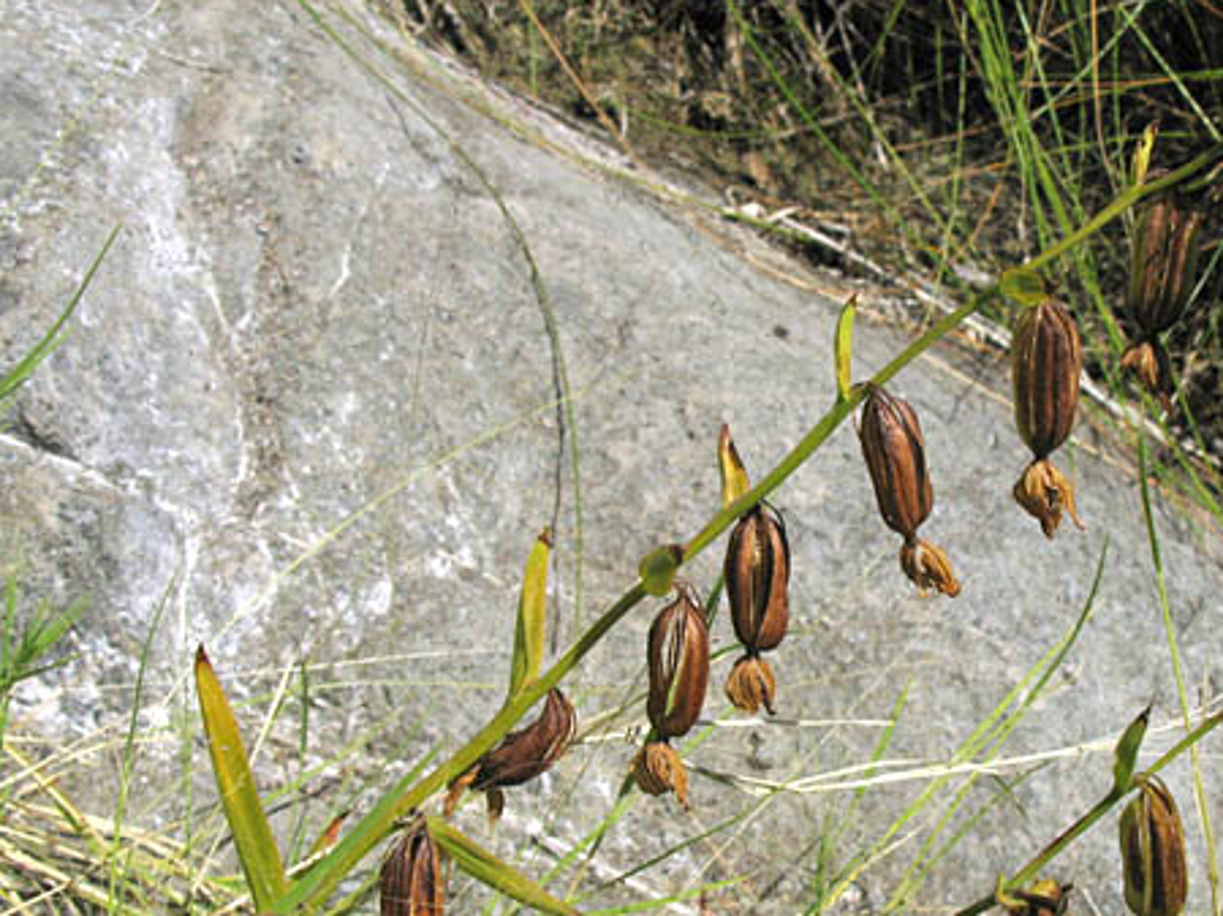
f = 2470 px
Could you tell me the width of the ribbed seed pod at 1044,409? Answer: 0.008 metres
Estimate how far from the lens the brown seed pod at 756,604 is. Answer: 0.332 metres
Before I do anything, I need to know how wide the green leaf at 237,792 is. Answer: 0.005 metres
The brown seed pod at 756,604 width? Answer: 0.008 metres
